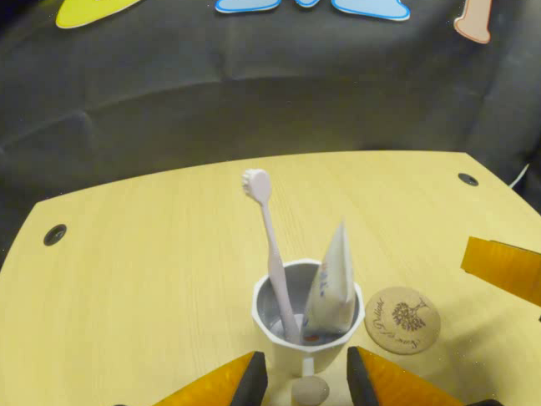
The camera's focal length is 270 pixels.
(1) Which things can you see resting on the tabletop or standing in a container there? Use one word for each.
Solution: Cup, toothbrush, tube, coaster
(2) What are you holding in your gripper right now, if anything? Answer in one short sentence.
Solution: I don't appear to be holding anything, as my fingers are apart on either side of the cup's handle.
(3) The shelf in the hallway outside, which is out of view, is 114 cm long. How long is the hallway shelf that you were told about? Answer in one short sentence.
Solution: The hallway shelf is 114 cm long.
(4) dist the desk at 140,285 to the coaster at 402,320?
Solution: About 32.2cm apart.
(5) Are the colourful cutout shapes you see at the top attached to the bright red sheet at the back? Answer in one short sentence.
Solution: The sheet behind the colourful shapes is black, not bright red.
